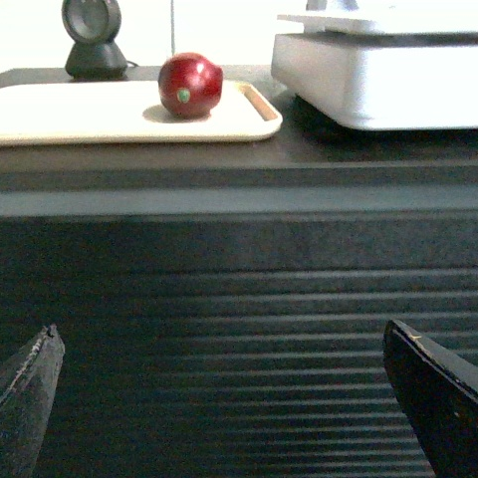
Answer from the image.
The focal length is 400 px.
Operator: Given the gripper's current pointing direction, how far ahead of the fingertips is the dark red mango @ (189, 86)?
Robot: 0.303 meters.
